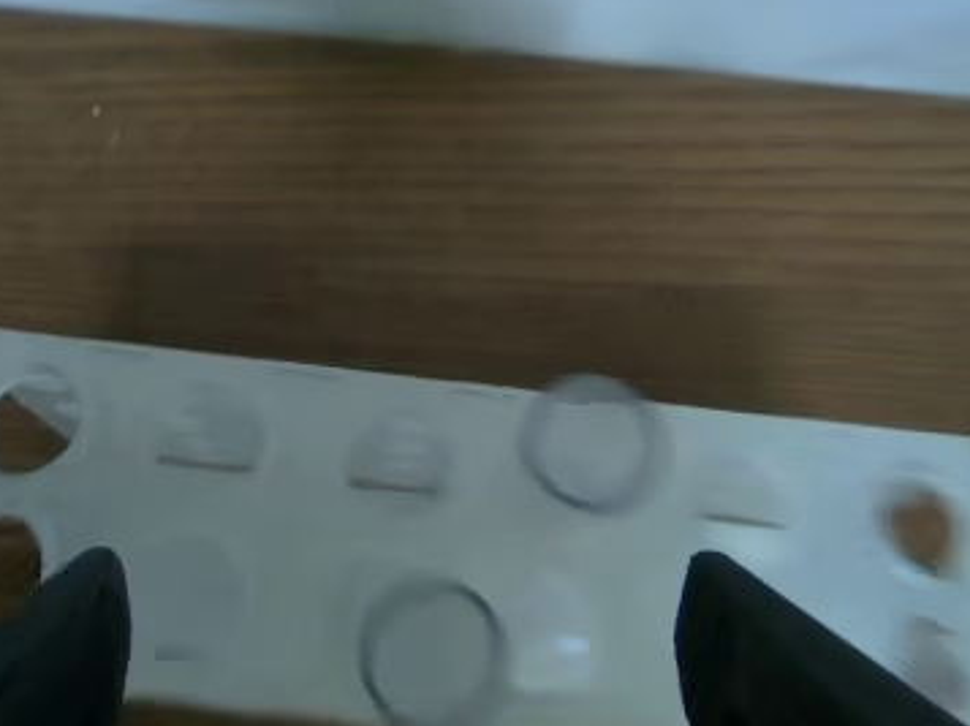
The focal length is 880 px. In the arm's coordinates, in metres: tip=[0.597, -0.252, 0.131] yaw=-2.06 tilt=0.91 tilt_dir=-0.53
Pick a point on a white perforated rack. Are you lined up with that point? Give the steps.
White perforated rack: at (311, 496)
Where the gripper would land if it went straight down: (384, 636)
Gap right in the picture: about -0.013 m
Gap up in the picture: about 0.022 m
Picture right, in the arm's axes = (cos(yaw), sin(yaw)) = (cos(-2.06), sin(-2.06)) = (-0.470, -0.883)
Picture up, in the arm's axes = (-sin(yaw), cos(yaw)) = (0.883, -0.470)
Move = gap right * picture right + gap up * picture up = -0.013 * (-0.470, -0.883) + 0.022 * (0.883, -0.470) = (0.026, 0.001) m
Target = tip + move = (0.597, -0.252) + (0.026, 0.001) = (0.623, -0.251) m
Distance to move = sqrt(0.026^2 + 0.001^2) = 0.026 m
Lined up (within 0.02 m)? 0.026 >= 0.02, so no
